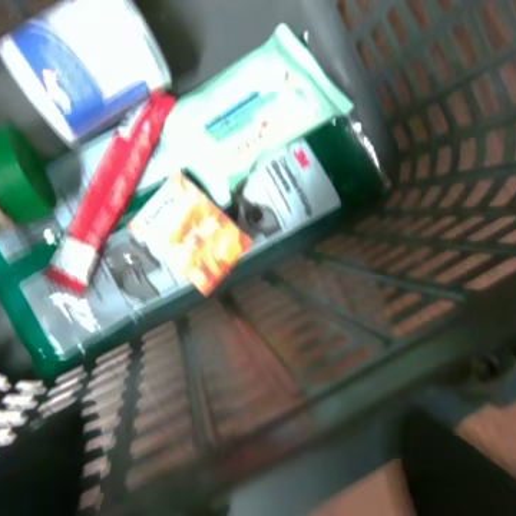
What horizontal direction in the frame should the red tube be shifted so that it lines up with the gripper?
right
If the gripper wants to steer clear of the orange packet, which way should it move laterally?
right
Would 10 cm of travel straight ahead put the fingertips further forward than the orange packet?
no
i'm wondering: would 56 cm forward take the fingertips past the red tube?
yes
